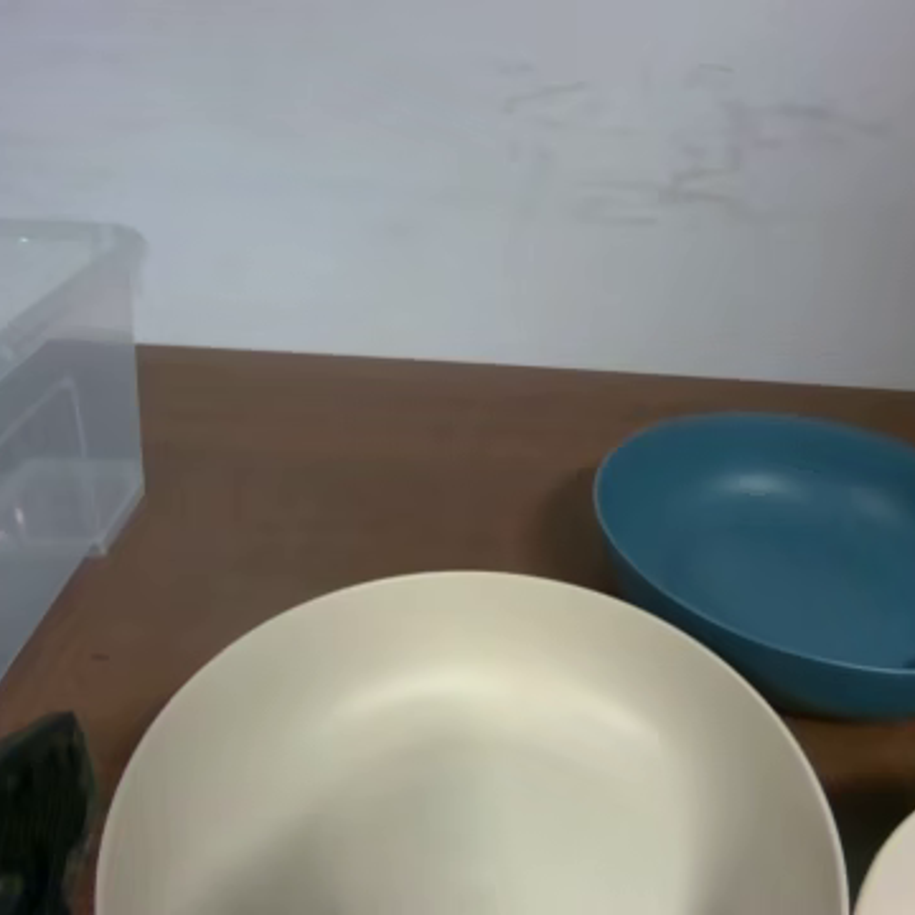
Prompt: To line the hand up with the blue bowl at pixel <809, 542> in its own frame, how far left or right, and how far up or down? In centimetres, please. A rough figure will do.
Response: 17 centimetres to the right; 15 centimetres down

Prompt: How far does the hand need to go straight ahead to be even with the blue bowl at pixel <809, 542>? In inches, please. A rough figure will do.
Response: About 12 inches

